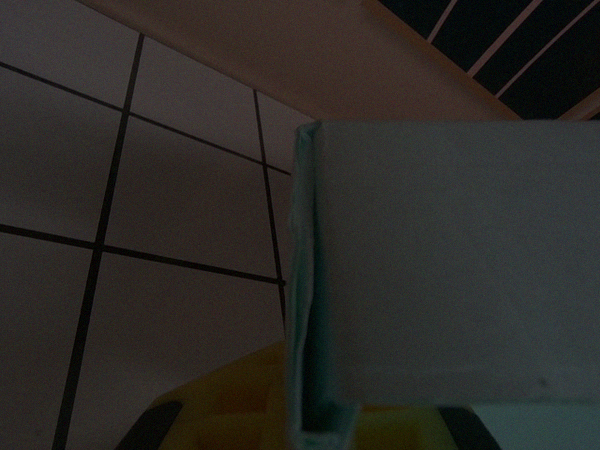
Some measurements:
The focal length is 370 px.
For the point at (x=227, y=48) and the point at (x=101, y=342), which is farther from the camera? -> The point at (x=227, y=48)
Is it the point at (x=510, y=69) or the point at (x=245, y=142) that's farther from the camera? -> The point at (x=510, y=69)
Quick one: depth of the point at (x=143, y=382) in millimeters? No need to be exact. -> 148 millimeters
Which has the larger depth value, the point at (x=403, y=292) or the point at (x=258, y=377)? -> The point at (x=258, y=377)
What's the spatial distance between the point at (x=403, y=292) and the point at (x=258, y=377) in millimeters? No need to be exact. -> 46 millimeters
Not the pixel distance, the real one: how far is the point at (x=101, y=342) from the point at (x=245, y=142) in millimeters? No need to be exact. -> 179 millimeters
